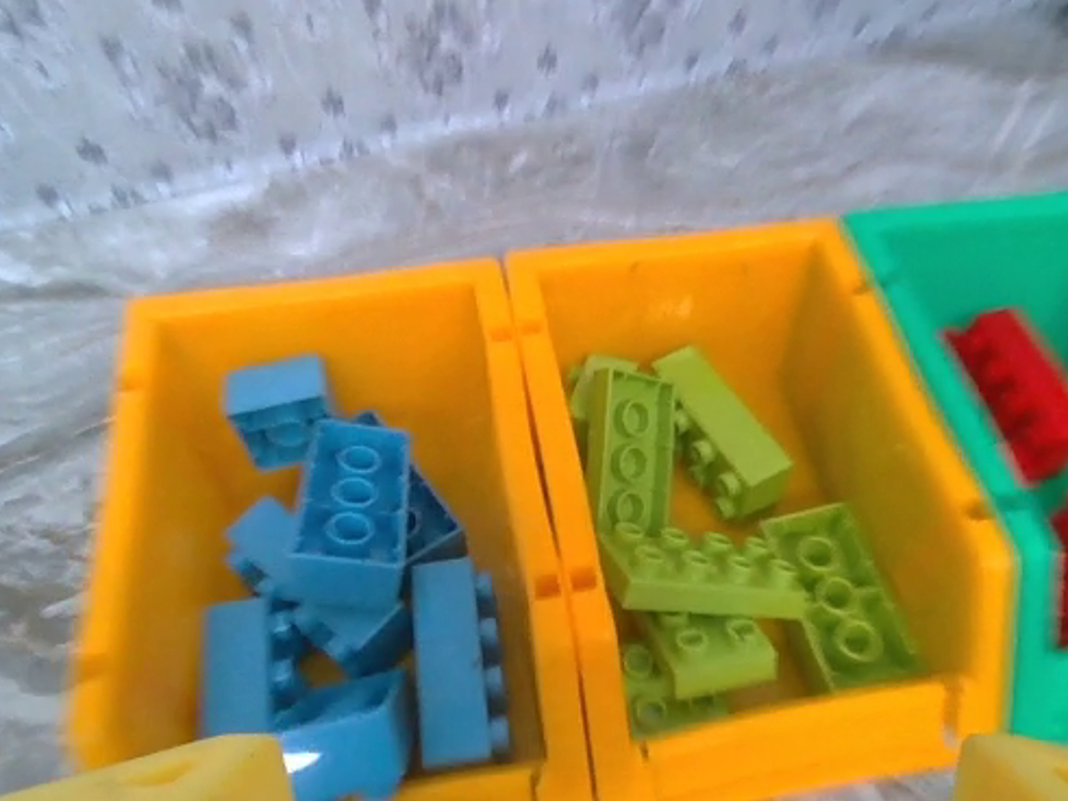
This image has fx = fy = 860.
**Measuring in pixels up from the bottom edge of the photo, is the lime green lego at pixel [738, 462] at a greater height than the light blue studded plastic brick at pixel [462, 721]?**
yes

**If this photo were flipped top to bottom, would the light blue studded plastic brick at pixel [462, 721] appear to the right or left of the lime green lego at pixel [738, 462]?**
left

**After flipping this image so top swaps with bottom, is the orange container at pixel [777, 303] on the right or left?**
right

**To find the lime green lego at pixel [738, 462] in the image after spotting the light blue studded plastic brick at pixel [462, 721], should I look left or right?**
right

